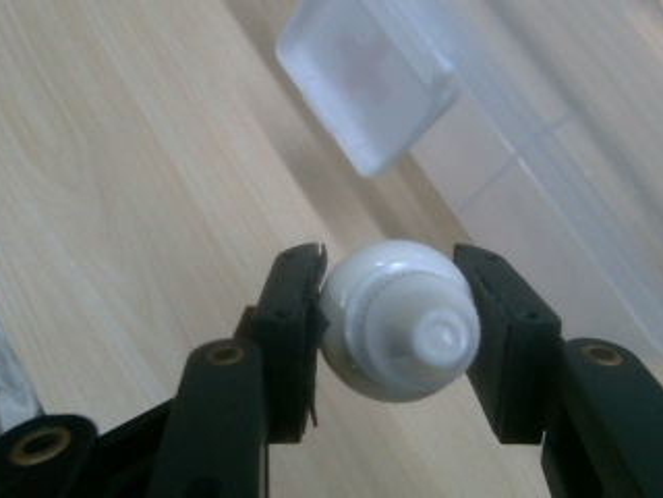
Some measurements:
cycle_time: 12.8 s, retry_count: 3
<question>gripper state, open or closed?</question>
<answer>It's partly open, with its jaws closed around an object.</answer>
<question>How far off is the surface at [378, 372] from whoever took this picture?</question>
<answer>0.074 m</answer>
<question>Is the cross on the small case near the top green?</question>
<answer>No, the cross is a faint pinkish red.</answer>
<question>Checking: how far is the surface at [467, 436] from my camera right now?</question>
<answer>0.209 m</answer>
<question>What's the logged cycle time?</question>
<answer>The cycle time is 12.8 s.</answer>
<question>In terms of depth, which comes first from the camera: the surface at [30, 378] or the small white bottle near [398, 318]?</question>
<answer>The small white bottle near [398, 318]</answer>
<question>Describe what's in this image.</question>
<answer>Black gripper jaws are around a white bottle with a nozzle-like top, above a light wood-grain surface with a translucent bin and a small white case marked with a cross.</answer>
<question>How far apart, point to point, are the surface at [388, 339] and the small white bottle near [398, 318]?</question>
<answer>0.004 m</answer>
